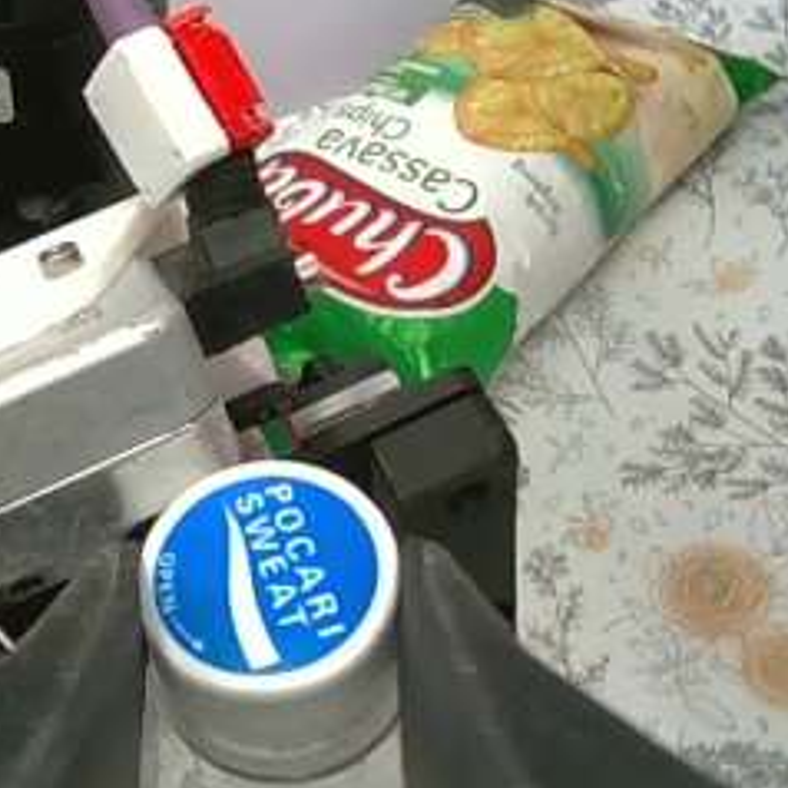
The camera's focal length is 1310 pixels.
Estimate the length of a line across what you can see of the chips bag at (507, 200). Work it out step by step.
Real size ≈ 13.2 cm
Edges: (379, 76), (585, 277)
Size in pixels = sqrt((585 - 379)^2 + (277 - 76)^2) = 288 px
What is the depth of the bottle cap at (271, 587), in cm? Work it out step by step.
Real size ≈ 3.3 cm
Edges: (271, 461), (271, 776)
Size in pixels = 776 - 461 = 315 px
Depth = focal length * real size / size in pixels = 1310 * 3.3 / 315 = 13.7 cm
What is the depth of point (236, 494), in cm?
13.9
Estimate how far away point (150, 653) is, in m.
0.107
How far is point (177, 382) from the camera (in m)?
0.153
